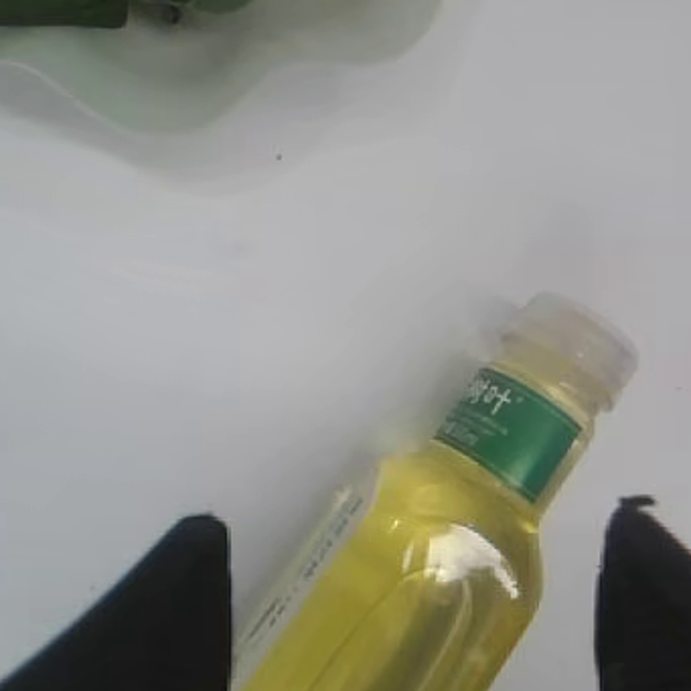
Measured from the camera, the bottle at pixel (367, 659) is 27.6 centimetres away.
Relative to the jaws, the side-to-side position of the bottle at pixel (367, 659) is 1.1 centimetres left.
